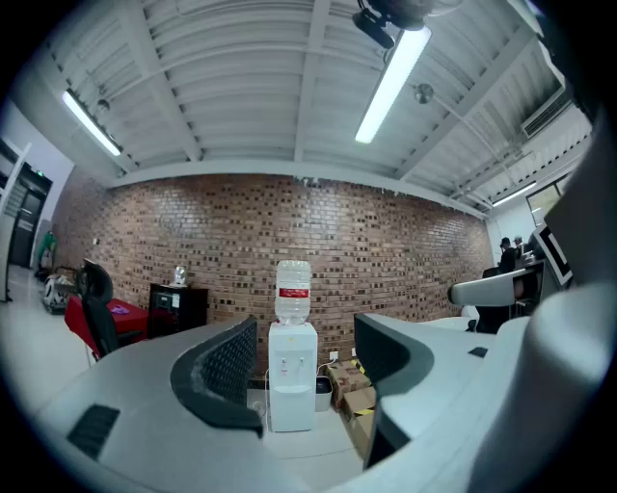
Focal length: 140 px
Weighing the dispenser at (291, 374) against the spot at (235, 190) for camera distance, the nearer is the dispenser at (291, 374).
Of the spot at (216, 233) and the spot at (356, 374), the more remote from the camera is the spot at (216, 233).
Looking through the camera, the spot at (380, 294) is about 1.54 meters away.
